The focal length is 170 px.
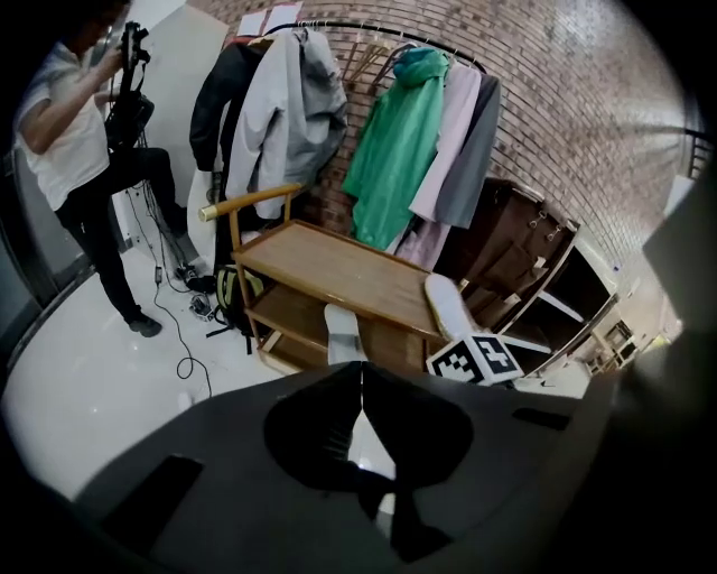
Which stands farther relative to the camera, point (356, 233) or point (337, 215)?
point (337, 215)

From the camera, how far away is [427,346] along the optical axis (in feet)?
1.905

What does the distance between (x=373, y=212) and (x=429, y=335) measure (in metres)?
0.401

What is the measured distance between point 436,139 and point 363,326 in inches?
25.66

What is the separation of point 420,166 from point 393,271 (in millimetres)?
328

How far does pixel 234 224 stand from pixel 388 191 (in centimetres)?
43.3

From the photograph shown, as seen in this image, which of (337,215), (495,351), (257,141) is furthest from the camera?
(337,215)

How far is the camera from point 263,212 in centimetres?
55.9

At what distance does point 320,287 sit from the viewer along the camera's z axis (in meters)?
0.368

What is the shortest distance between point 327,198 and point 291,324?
29.52 inches

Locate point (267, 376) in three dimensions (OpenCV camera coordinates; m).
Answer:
(-0.478, 0.476, 0.742)

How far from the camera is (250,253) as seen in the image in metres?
0.390

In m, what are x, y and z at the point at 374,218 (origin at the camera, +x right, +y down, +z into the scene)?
(0.047, -0.214, 0.528)

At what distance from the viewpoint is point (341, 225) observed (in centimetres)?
100.9

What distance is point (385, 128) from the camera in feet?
1.797

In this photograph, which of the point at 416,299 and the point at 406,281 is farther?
the point at 406,281

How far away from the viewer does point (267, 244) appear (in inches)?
17.40

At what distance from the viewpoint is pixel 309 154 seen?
60.4cm

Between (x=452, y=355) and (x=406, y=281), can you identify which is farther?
(x=406, y=281)

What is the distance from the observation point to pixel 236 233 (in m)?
0.360

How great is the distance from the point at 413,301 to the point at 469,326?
0.155 meters

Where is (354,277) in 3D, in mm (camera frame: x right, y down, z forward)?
(-15, -17, 446)

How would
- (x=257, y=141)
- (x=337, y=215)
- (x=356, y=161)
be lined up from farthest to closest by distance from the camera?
(x=337, y=215), (x=356, y=161), (x=257, y=141)
